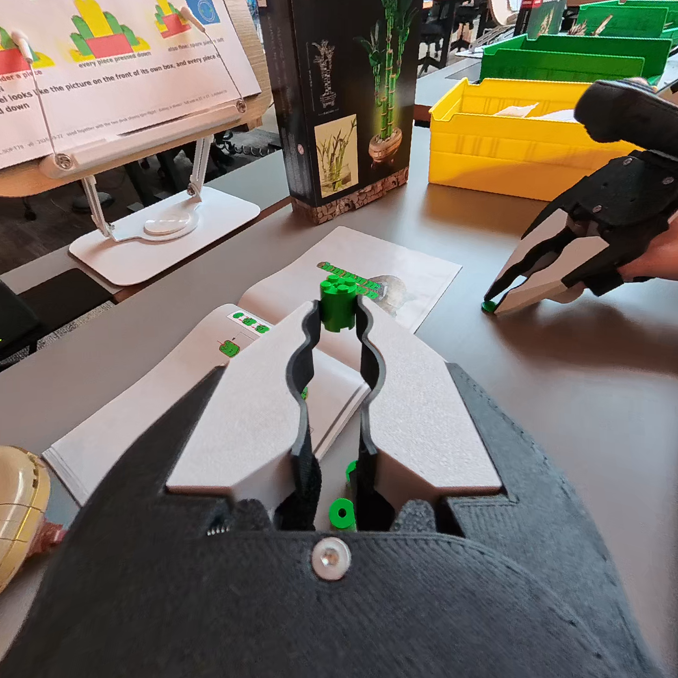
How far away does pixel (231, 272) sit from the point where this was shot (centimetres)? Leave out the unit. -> 39.1
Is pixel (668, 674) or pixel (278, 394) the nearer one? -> pixel (278, 394)
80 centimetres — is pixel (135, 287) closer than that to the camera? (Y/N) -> Y.
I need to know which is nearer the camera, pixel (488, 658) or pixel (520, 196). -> pixel (488, 658)
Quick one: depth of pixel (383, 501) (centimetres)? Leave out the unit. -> 21.8
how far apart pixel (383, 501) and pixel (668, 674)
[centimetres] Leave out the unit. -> 15.2
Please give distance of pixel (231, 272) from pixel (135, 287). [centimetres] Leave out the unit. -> 11.3
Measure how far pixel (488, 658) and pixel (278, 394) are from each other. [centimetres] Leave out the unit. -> 6.1
